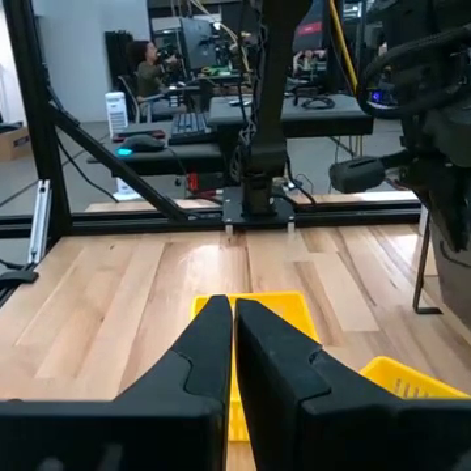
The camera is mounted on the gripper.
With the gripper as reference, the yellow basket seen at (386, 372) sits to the right.
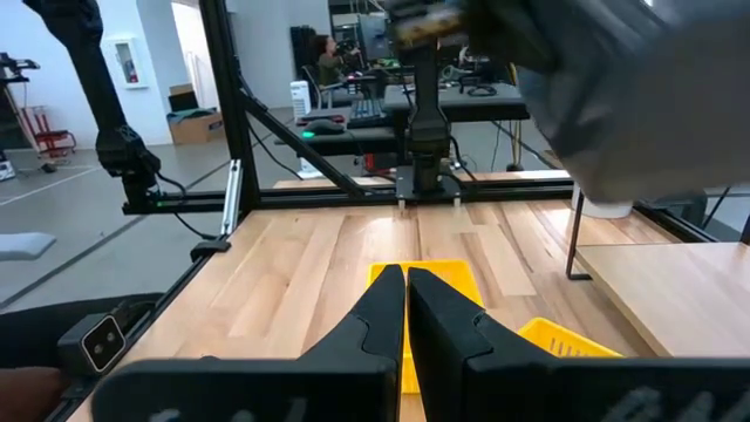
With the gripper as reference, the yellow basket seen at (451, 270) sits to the right.
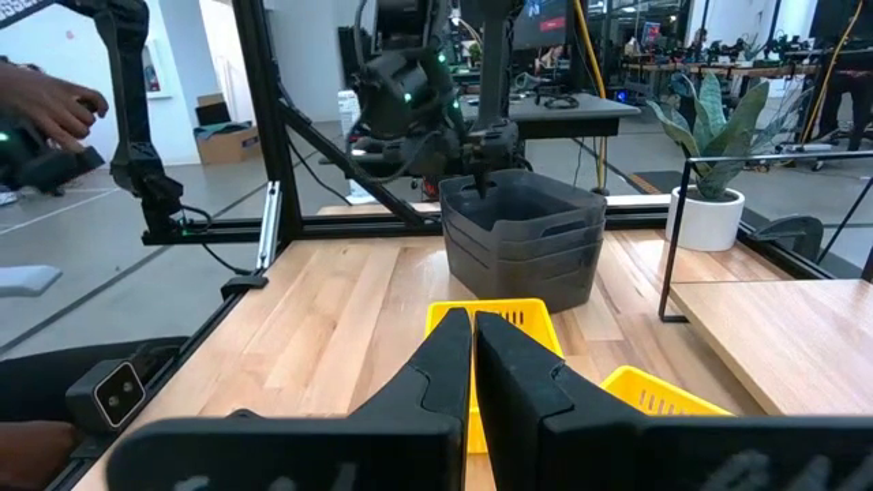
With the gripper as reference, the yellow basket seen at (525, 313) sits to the right.
